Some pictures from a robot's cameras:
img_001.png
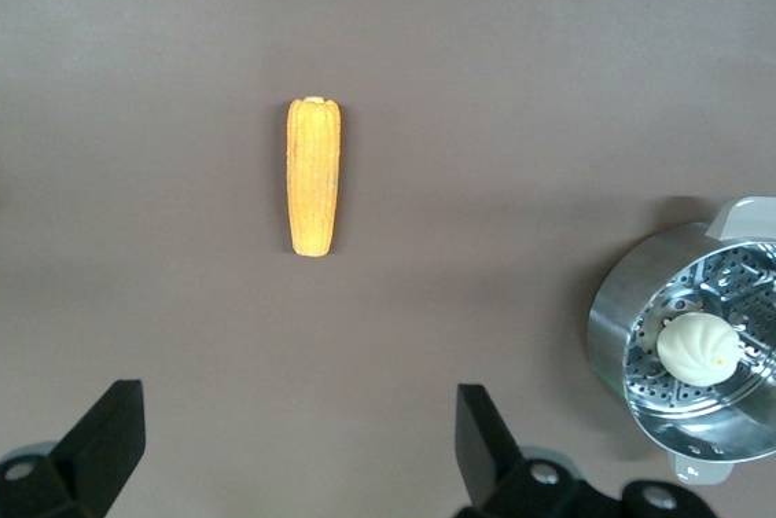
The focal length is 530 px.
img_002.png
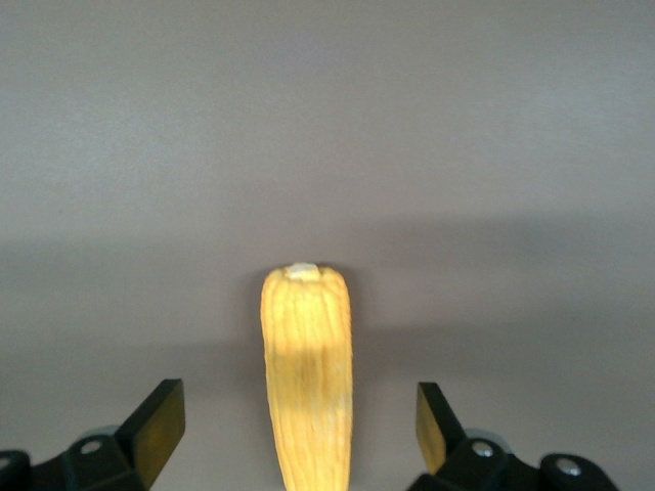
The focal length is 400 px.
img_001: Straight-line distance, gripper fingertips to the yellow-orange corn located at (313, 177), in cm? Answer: 35.0
